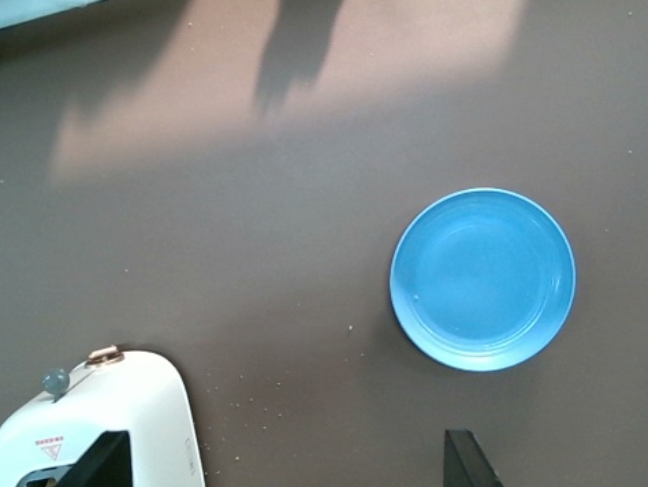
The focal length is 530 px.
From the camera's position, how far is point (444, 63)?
574mm

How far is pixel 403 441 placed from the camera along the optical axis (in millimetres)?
603

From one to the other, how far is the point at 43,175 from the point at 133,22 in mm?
196

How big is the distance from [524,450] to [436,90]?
1.370ft

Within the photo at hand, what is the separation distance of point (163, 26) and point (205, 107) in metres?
0.099

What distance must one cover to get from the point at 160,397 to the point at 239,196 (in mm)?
224

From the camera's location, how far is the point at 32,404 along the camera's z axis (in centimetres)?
45.7

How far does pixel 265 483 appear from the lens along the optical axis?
60.6 cm

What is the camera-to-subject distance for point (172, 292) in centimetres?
59.1

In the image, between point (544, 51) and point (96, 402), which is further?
point (544, 51)

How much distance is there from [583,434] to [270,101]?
1.689ft

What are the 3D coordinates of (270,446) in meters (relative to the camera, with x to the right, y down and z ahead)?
(-0.062, 0.231, 0.603)

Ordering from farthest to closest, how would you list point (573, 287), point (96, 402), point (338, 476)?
point (338, 476) > point (573, 287) > point (96, 402)

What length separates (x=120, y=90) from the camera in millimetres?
577

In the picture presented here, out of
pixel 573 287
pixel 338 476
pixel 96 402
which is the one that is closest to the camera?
pixel 96 402

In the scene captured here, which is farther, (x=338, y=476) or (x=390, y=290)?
(x=338, y=476)

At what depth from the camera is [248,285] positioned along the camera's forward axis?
0.590 meters

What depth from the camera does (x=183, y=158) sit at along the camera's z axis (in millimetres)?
581

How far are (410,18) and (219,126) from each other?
23.9 centimetres

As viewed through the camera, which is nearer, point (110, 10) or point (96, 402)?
point (96, 402)

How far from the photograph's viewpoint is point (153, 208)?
58.5 cm

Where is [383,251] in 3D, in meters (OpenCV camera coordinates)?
(0.066, 0.008, 0.588)

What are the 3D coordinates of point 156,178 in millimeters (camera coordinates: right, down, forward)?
(-185, -72, 583)
